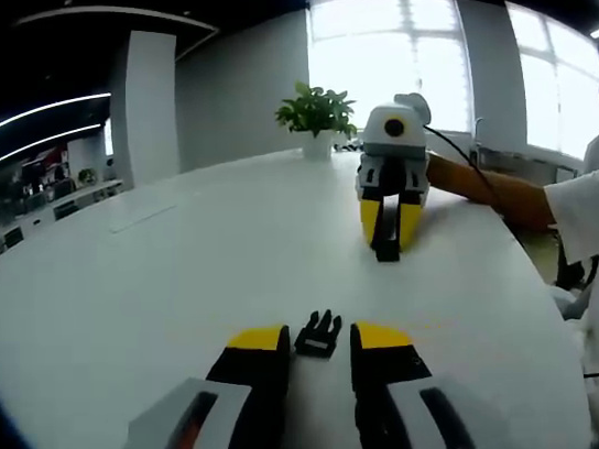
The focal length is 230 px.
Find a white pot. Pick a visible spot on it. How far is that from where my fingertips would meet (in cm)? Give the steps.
Where the fingertips would meet: pixel (307, 306), depth ≈ 12.4 cm
White pot: pixel (315, 146), depth ≈ 96.0 cm
Ahead = object depth - fingertip depth = 96.0 - 12.4 = 83.6 cm
Right of the fingertips ≈ 1.8 cm
Down from the fingertips ≈ -34.7 cm
Straight-line distance = √(ahead² + right² + down²) = √(83.6² + 1.8² + (-34.7)²) = 90.5 cm
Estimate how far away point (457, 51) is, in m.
1.539
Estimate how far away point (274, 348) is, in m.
0.080
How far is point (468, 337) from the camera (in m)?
0.102
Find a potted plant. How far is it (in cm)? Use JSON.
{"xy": [319, 116], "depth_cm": 93.8}
